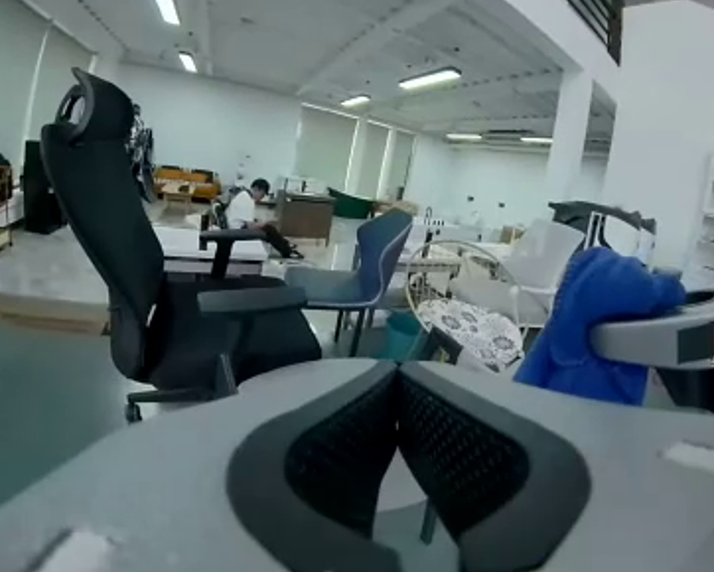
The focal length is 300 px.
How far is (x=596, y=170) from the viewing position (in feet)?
13.784

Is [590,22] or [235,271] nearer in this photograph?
[235,271]

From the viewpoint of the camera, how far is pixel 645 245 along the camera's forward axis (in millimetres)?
1923

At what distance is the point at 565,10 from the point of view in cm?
143.5

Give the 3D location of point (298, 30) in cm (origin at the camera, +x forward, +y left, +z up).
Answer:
(278.1, 80.4, 304.3)

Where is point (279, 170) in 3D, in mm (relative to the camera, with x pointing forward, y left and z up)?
(5304, 1519, 2135)

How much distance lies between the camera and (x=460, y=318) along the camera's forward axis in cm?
117.1

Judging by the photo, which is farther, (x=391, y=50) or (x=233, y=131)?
(x=233, y=131)

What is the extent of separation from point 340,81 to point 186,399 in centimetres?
523.2

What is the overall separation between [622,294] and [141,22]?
5.434 meters

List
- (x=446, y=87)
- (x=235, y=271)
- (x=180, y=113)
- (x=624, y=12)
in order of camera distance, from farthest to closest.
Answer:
1. (x=180, y=113)
2. (x=446, y=87)
3. (x=624, y=12)
4. (x=235, y=271)

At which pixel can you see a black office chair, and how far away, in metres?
[141,255], 0.761 metres

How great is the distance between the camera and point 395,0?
1871mm

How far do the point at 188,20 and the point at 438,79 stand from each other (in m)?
3.399

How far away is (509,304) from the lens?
143.9 centimetres

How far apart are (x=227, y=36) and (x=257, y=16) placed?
98.9 cm

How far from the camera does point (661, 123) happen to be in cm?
188.5

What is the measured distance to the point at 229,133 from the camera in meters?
4.792
